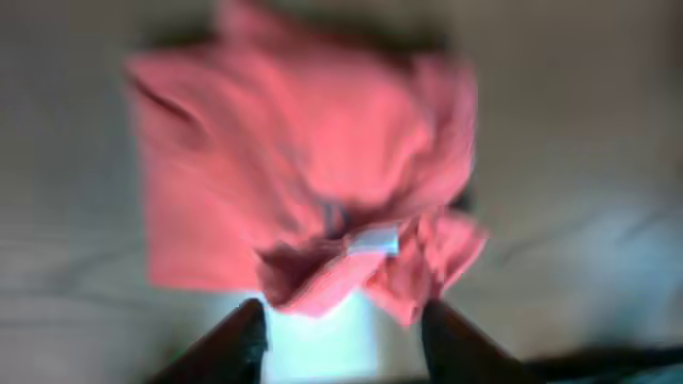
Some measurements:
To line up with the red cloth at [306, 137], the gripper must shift left.
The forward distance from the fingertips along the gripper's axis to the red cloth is 0.143 m.
